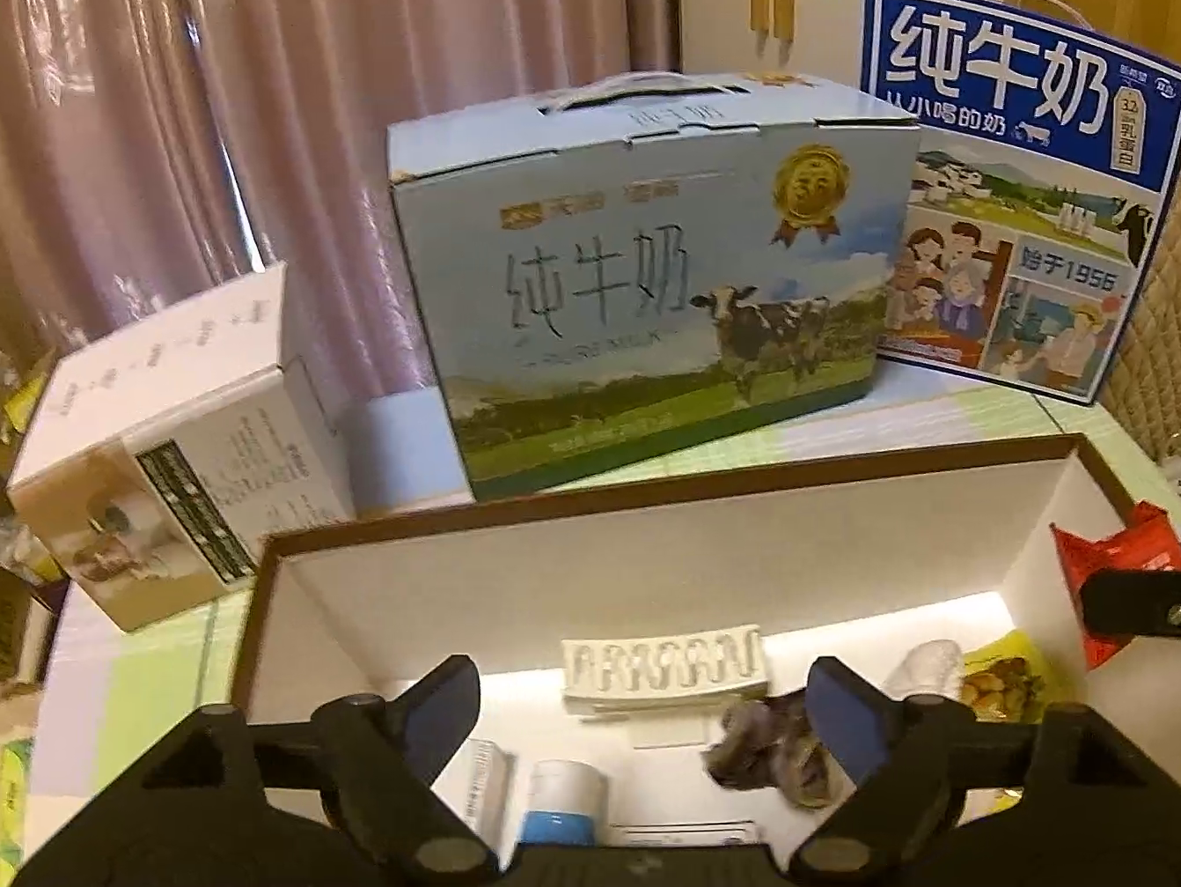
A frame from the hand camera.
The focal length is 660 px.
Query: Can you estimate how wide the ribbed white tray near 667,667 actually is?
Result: about 0.030 m
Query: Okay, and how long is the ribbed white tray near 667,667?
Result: about 0.082 m
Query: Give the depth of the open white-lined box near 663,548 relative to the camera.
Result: about 0.252 m
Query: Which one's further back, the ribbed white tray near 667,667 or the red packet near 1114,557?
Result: the ribbed white tray
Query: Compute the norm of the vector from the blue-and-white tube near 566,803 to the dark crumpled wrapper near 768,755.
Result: about 0.082 m
